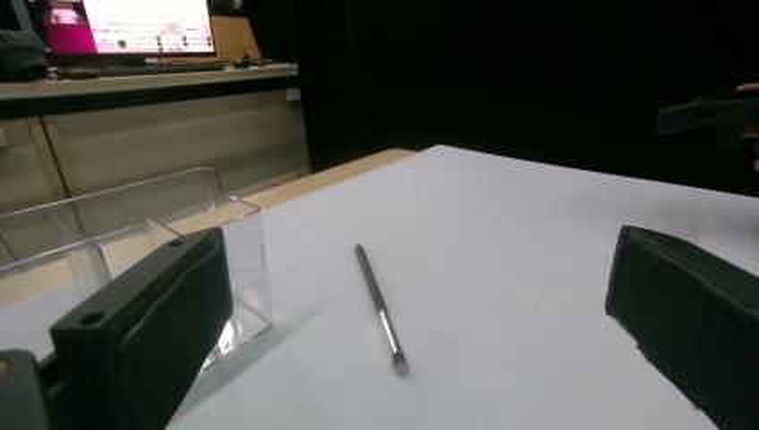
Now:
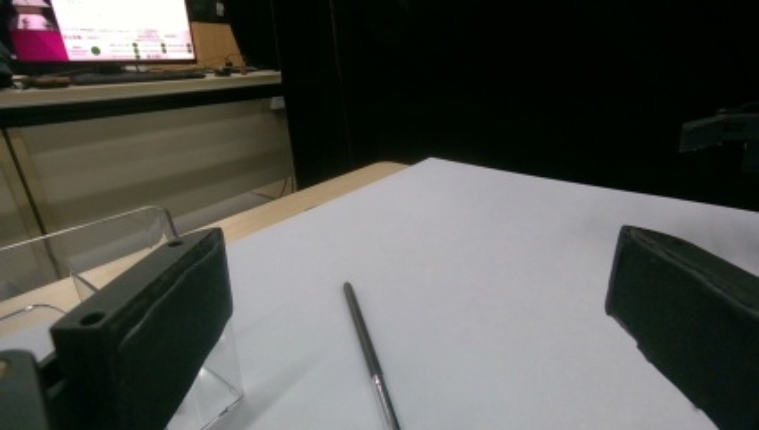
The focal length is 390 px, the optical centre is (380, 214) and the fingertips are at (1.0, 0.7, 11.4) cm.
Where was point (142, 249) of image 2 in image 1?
[192, 206]
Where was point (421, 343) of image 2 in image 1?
[421, 291]
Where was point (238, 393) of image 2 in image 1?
[269, 322]
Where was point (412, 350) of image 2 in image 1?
[413, 296]
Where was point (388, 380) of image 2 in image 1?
[392, 316]
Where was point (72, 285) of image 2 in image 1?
[145, 232]
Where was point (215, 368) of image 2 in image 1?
[250, 305]
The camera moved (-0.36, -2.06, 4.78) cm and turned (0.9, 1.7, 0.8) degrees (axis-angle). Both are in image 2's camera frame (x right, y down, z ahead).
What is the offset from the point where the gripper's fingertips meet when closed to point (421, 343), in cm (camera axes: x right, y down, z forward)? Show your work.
Same point in image 1: (421, 291)
Lens distortion: small
Without the rotation = (421, 291) rotated by (-0.9, -1.7, -0.8) degrees = (411, 297)
Disparity in y = 297 − 343 = -46 px
Pixels from centre = 297 − 214 = 83 px
Depth = (focal length × move down − pixels from centre × move ahead) ÷ disparity = (390 × (-2.06) − 83 × 4.78) ÷ (-46) = (-803.4 − 396.74) ÷ (-46) = -1200.14 ÷ (-46) = 26.1 cm
Right of the camera = (x − centre x) × depth ÷ focal length = (421 − 380) × 26.1 ÷ 390 = 2.7 cm
Down from the camera = (y − centre y) × depth ÷ focal length = (343 − 214) × 26.1 ÷ 390 = 8.6 cm
Offset = (right, down, depth) − fingertips = (2.7, 8.6, 26.1) − (1.0, 0.7, 11.4) = (1.7, 7.9, 14.7) cm
Between the fingers? no
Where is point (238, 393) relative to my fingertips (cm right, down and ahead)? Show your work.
Same point in image 1: (269, 322)
Lens distortion: small
Without the rotation = (269, 322) rotated by (-0.9, -1.7, -0.8) degrees = (257, 331)
Disparity in y = 331 − 393 = -62 px
Pixels from centre = 331 − 214 = 117 px
Depth = (focal length × move down − pixels from centre × move ahead) ÷ disparity = (390 × (-2.06) − 117 × 4.78) ÷ (-62) = (-803.4 − 559.26) ÷ (-62) = -1362.66 ÷ (-62) = 22.0 cm
Right of the camera = (x − centre x) × depth ÷ focal length = (238 − 380) × 22.0 ÷ 390 = -8.0 cm
Down from the camera = (y − centre y) × depth ÷ focal length = (393 − 214) × 22.0 ÷ 390 = 10.1 cm
Offset = (right, down, depth) − fingertips = (-8.0, 10.1, 22.0) − (1.0, 0.7, 11.4) = (-9.0, 9.4, 10.6) cm
Between the fingers? no
